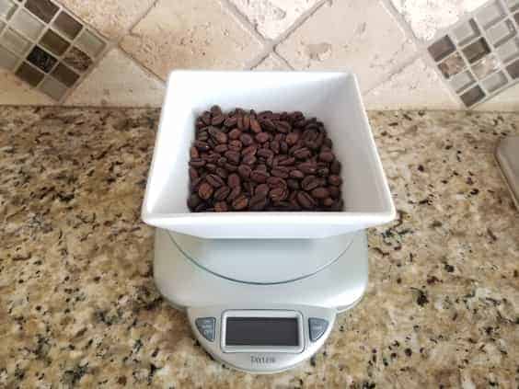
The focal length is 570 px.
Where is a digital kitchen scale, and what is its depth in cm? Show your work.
Location: (260, 292)
Opposite edges: (157, 287), (362, 294)
Span in pixels = sqrt((362 - 157)**2 + (294 - 287)**2) = 205 px
Real span ~ 13.7 cm
Depth = focal length * real span / span in pixels = 570 * 13.7 / 205 = 38.1 cm
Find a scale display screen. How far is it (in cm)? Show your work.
Location: (261, 331)
Opposite edges: (225, 331), (298, 331)
Span in pixels = 298 - 225 = 73 px
Real span ~ 4.7 cm
Depth = focal length * real span / span in pixels = 570 * 4.7 / 73 = 36.7 cm
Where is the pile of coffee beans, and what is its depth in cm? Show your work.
Location: (261, 163)
Opposite edges: (191, 157), (339, 170)
Span in pixels = sqrt((339 - 191)**2 + (170 - 157)**2) = 149 px
Real span ~ 10.4 cm
Depth = focal length * real span / span in pixels = 570 * 10.4 / 149 = 39.8 cm
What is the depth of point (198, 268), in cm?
39.5
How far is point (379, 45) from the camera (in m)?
0.504
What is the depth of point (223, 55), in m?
0.508
